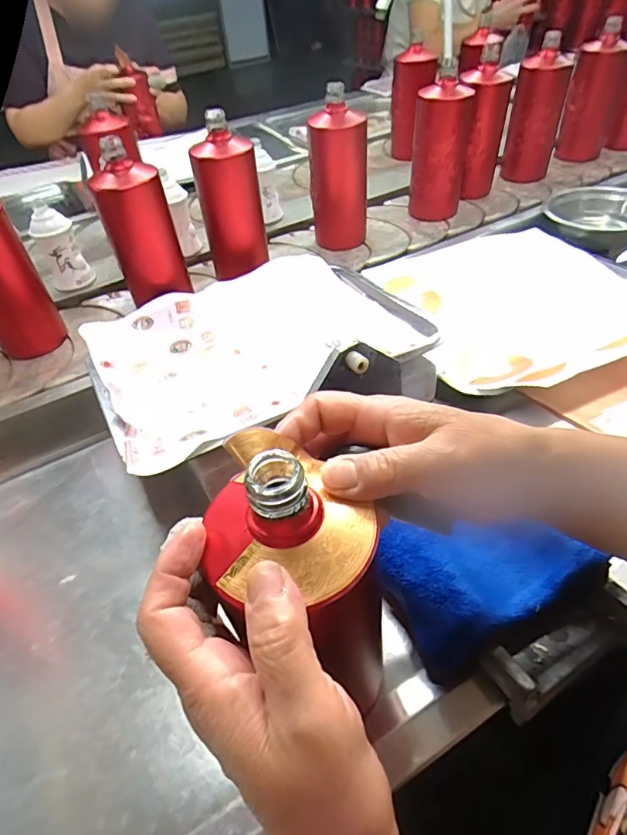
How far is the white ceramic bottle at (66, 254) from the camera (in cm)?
70.3
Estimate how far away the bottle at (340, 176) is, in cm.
72.1
